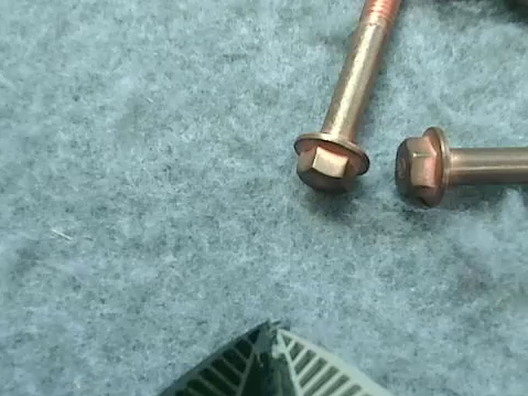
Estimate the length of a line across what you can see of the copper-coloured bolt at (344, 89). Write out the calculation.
Physical size ≈ 4.6 cm
Edge pixels: (324, 191), (357, 26)
Apparent size = √((357 - 324)² + (191 - 26)²) = 168 px
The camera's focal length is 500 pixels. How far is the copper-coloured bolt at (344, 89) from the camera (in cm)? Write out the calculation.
Depth = focal length · physical size / apparent size = 500 · 4.6 / 168 = 13.7 cm
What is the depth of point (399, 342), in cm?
13.6
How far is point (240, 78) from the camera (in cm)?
14.2
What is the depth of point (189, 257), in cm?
13.8
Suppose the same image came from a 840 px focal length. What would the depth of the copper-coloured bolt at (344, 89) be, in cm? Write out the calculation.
Depth = focal length · physical size / apparent size = 840 · 4.6 / 168 = 23.0 cm
